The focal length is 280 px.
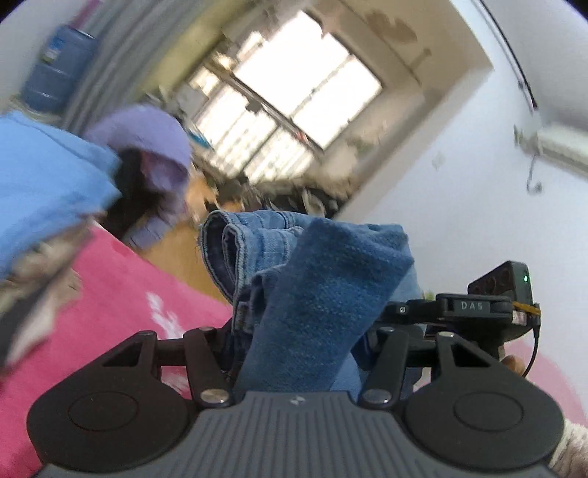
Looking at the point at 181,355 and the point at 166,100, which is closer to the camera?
the point at 181,355

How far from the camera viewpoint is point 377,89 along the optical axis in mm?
2907

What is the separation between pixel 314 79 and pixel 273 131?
82.6 centimetres

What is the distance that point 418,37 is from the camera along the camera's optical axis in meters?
1.961

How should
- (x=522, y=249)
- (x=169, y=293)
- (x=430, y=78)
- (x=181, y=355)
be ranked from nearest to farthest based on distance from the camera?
(x=181, y=355) → (x=169, y=293) → (x=522, y=249) → (x=430, y=78)

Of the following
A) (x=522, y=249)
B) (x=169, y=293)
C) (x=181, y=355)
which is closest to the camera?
(x=181, y=355)

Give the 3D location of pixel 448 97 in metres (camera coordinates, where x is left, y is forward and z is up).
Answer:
(-1.121, 1.551, 1.133)

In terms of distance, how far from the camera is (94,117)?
1.083m

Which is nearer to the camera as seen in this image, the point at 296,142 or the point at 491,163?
the point at 491,163

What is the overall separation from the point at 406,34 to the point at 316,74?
3.841 feet

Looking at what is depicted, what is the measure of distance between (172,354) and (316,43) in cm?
350.1

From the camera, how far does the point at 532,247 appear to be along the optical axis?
4.833 ft

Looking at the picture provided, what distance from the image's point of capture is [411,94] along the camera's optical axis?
239.9 centimetres

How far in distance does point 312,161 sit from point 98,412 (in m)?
3.240

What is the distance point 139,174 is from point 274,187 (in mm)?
1152

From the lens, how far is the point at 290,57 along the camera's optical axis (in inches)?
102.26

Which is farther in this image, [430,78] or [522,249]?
[430,78]

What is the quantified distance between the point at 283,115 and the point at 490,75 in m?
2.213

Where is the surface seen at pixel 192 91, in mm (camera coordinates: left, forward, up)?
(782, 1742, 1231)

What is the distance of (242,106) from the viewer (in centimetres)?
267.8

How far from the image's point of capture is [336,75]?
277.8 cm

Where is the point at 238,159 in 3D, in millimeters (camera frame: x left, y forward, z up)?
(621, 2890, 1036)

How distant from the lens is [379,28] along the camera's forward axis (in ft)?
7.330
